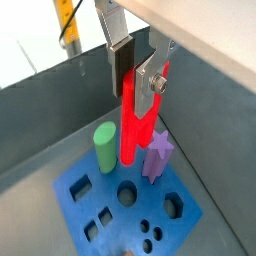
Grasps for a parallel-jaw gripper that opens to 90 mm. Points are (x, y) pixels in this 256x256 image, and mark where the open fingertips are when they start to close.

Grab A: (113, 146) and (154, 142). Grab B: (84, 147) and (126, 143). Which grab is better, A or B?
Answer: B

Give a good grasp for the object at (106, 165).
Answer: [[85, 162], [124, 128]]

